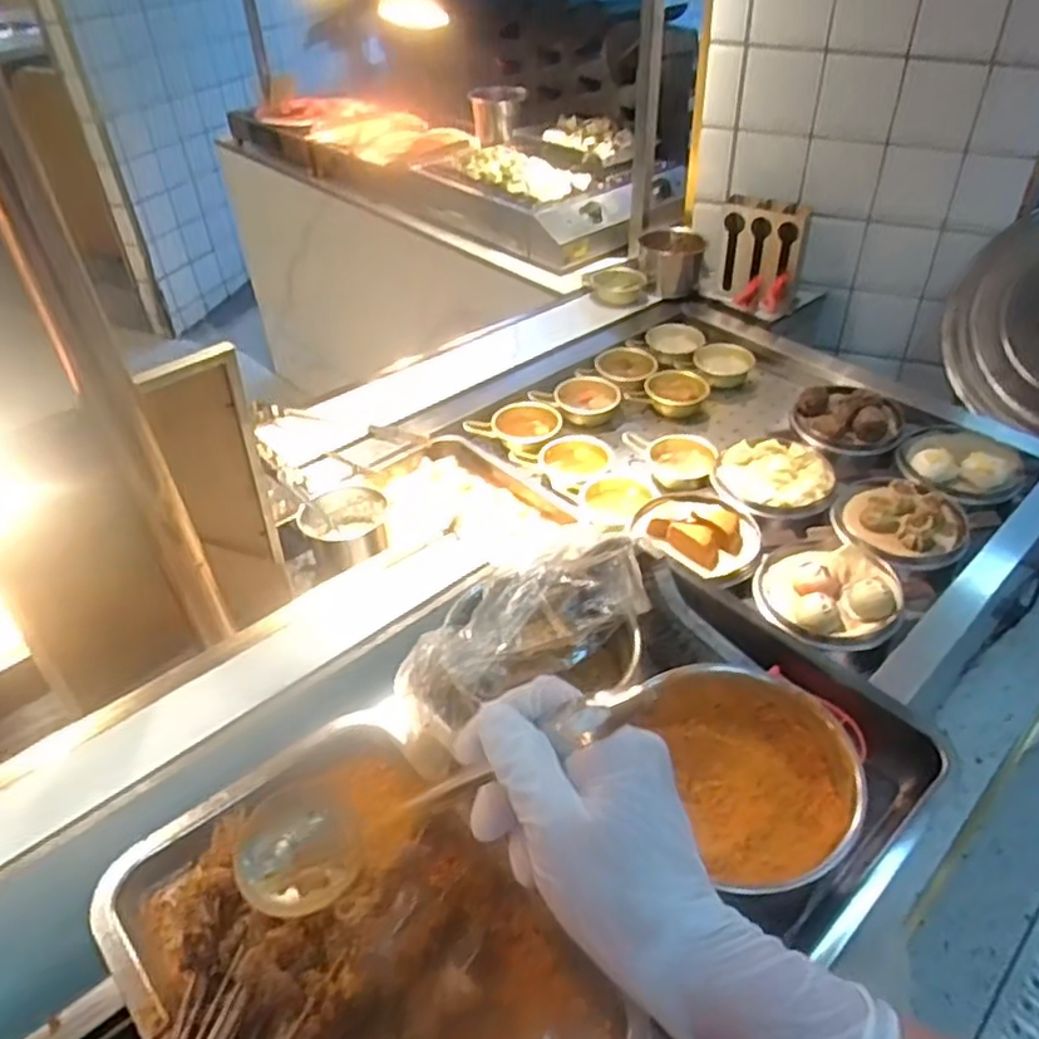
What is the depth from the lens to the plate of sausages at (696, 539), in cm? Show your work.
Edge pixels: (644, 505), (755, 566)
Actual span across the line of sight ≈ 17.4 cm
Apparent span = √((755 - 644)² + (566 - 505)²) = 127 px
Focal length ≈ 800 px
Distance = focal length × actual span / apparent span = 800 × 17.4 / 127 = 109.6 cm
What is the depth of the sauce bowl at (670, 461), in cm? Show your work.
Edge pixels: (624, 444), (716, 448)
Actual span across the line of sight ≈ 14.8 cm
Apparent span = √((716 - 624)² + (448 - 444)²) = 92 px
Distance = focal length × actual span / apparent span = 800 × 14.8 / 92 = 128.7 cm
